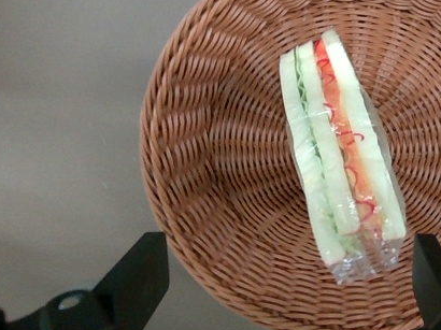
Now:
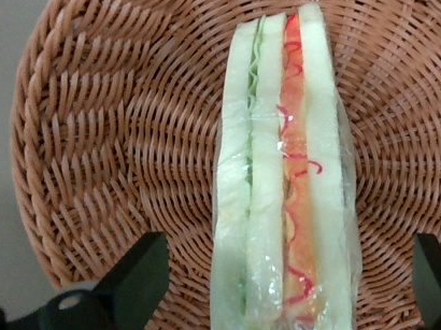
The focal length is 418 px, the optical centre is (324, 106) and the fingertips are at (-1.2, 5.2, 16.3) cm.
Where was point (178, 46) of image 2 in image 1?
[238, 81]
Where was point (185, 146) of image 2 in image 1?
[257, 153]
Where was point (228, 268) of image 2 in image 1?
[319, 210]
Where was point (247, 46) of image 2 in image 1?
[292, 69]
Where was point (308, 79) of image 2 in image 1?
[340, 82]
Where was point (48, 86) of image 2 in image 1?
[161, 127]
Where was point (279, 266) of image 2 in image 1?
[351, 200]
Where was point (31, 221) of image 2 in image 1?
[164, 226]
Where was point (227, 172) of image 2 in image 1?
[302, 153]
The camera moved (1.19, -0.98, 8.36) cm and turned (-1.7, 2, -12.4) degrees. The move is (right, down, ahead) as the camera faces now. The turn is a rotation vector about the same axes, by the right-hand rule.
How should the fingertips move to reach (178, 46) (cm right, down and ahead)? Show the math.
Same point in image 1: (238, 81)
Lens distortion: small
Without the rotation = (238, 81) rotated by (1.7, -2, 12.4) degrees = (231, 49)
Shift in x = 231 − 178 = 53 px
Pixels from centre = 231 − 324 = -93 px
Depth = (focal length × move right − pixels from centre × move ahead) ÷ shift = (418 × 1.19 − (-93) × 8.36) ÷ 53 = (497.42 − (-777.48)) ÷ 53 = 1274.9 ÷ 53 = 24.1 cm
Right of the camera = (x − centre x) × depth ÷ focal length = (178 − 324) × 24.1 ÷ 418 = -8.4 cm
Down from the camera = (y − centre y) × depth ÷ focal length = (46 − 106) × 24.1 ÷ 418 = -3.5 cm
From the fingertips = (right, down, depth) − fingertips = (-8.4, -3.5, 24.1) − (-1.2, 5.2, 16.3) = (-7.2, -8.7, 7.8) cm
If I closed now, would that point be between the fingertips? no
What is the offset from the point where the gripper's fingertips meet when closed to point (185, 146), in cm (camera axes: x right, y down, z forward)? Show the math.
Same point in image 1: (257, 153)
Lens distortion: small
Without the rotation = (257, 153) rotated by (1.7, -2, 12.4) degrees = (235, 124)
Shift in x = 235 − 185 = 50 px
Pixels from centre = 235 − 324 = -89 px
Depth = (focal length × move right − pixels from centre × move ahead) ÷ shift = (418 × 1.19 − (-89) × 8.36) ÷ 50 = (497.42 − (-744.04)) ÷ 50 = 1241.46 ÷ 50 = 24.8 cm
Right of the camera = (x − centre x) × depth ÷ focal length = (185 − 324) × 24.8 ÷ 418 = -8.2 cm
Down from the camera = (y − centre y) × depth ÷ focal length = (146 − 106) × 24.8 ÷ 418 = 2.4 cm
From the fingertips = (right, down, depth) − fingertips = (-8.2, 2.4, 24.8) − (-1.2, 5.2, 16.3) = (-7.0, -2.8, 8.5) cm
If I closed now, would that point be between the fingertips? no
